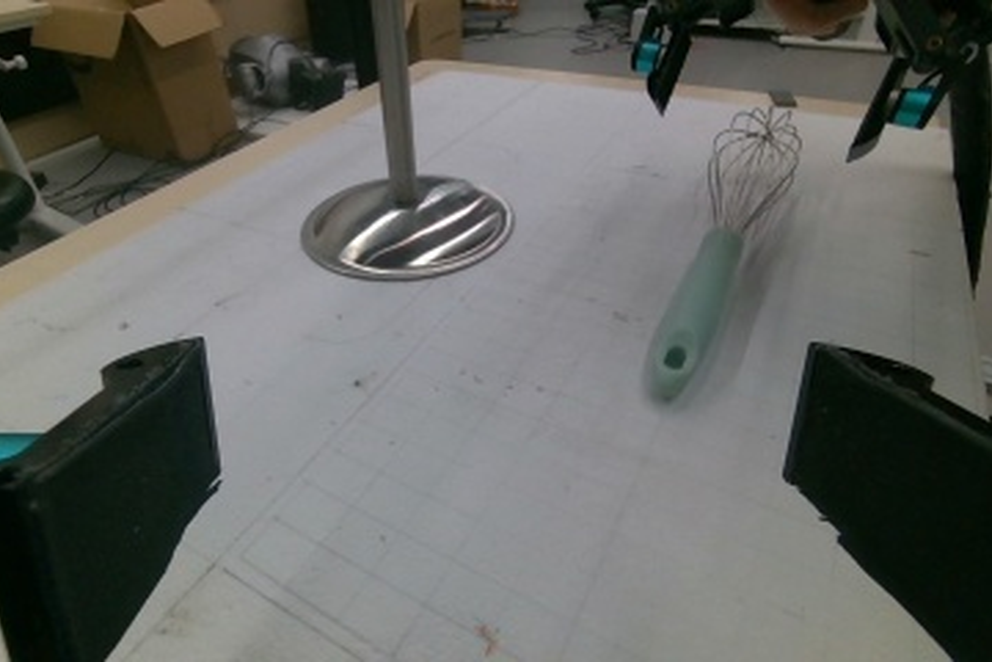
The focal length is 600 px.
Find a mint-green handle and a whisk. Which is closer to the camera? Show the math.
Mint-green handle: at (690, 321), depth ≈ 28.7 cm
Whisk: at (759, 144), depth ≈ 50.4 cm
Compare the depths: 28.7 < 50.4
Closer: mint-green handle
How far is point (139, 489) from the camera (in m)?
0.069
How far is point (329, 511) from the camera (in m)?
0.239
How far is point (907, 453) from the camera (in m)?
0.073
